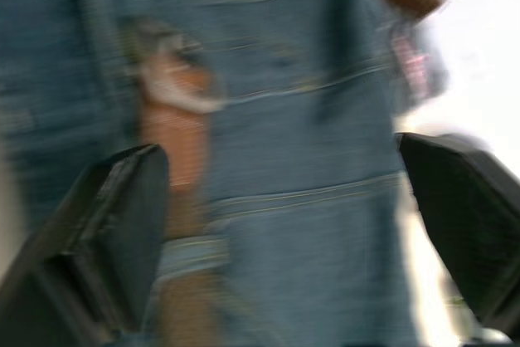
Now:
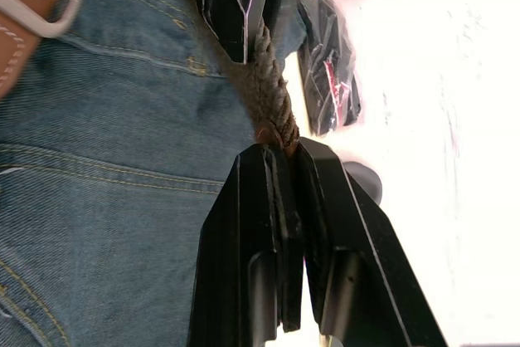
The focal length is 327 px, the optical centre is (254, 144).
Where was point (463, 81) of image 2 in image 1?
out of view
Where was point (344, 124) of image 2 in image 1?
[428, 96]
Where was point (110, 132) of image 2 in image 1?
[256, 166]
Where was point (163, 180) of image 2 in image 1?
[302, 198]
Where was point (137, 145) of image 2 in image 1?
[276, 172]
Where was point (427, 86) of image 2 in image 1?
[517, 33]
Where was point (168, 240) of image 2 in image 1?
[318, 252]
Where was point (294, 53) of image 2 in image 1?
hidden
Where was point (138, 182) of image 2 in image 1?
[285, 205]
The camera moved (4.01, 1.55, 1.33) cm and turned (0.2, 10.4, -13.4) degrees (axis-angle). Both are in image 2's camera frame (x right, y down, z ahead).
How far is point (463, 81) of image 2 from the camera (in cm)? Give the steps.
Match in image 1: out of view, so can't triangulate
Estimated depth ≈ 47.5 cm
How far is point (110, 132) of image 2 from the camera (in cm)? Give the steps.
Match in image 1: (256, 166)
Lens distortion: small
Corrected for the turn = (256, 166) rotated by (-0.2, -10.4, 13.4) degrees = (191, 160)
Disparity in x = 191 - 110 = 81 px
Pixels from centre = 191 - 254 = -63 px
Depth = (focal length · move right - pixels from centre · move ahead) / disparity = (327 · 4.01 - (-63) · 1.33) / 81 = (1311.27 - (-83.79)) / 81 = 1395.06 / 81 = 17.2 cm
